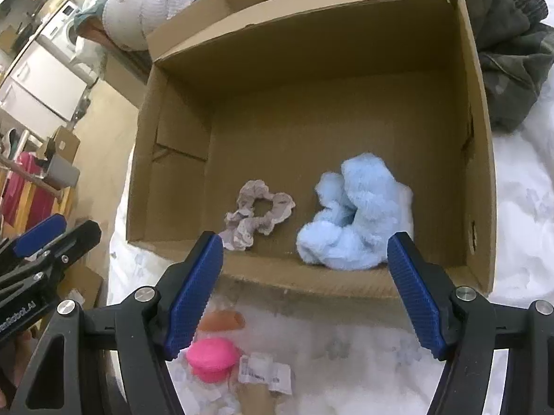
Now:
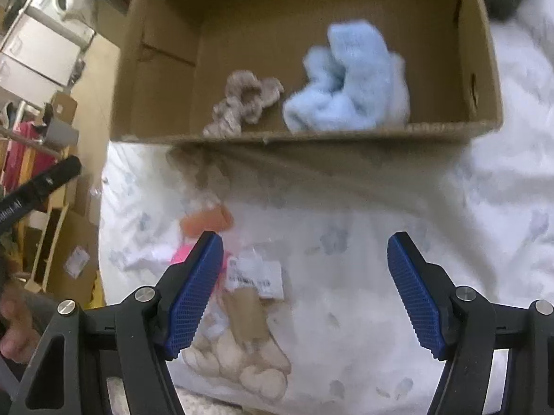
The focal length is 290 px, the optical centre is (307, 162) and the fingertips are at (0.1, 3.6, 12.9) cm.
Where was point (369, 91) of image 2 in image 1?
[378, 233]
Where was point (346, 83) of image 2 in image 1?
[356, 220]
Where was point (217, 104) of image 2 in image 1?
[230, 213]
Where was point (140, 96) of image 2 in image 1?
[153, 198]
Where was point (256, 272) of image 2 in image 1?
[267, 371]
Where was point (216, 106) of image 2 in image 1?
[229, 214]
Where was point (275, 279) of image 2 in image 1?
[284, 378]
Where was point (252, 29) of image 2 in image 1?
[265, 134]
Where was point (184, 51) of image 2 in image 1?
[196, 148]
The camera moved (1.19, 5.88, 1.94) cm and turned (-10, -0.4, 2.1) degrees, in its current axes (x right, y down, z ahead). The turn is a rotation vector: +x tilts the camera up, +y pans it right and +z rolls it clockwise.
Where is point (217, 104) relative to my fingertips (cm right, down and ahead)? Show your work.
Same point in image 1: (230, 213)
Lens distortion: too large to triangulate
Depth by eye ~ 28.5 cm
Right of the camera ~ -9.2 cm
Down from the camera ~ -6.0 cm
Offset = (right, down, depth) - fingertips = (-9.2, -6.0, 28.5) - (0.1, 3.6, 12.9) = (-9.3, -9.6, 15.6) cm
Would the fingertips close on that exact spot? no
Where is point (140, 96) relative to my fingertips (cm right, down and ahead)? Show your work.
Same point in image 1: (153, 198)
Lens distortion: too large to triangulate
Depth by eye ~ 23.8 cm
Right of the camera ~ -15.9 cm
Down from the camera ~ -6.3 cm
Offset = (right, down, depth) - fingertips = (-15.9, -6.3, 23.8) - (0.1, 3.6, 12.9) = (-16.0, -9.9, 10.9) cm
Would the fingertips close on that exact spot? no
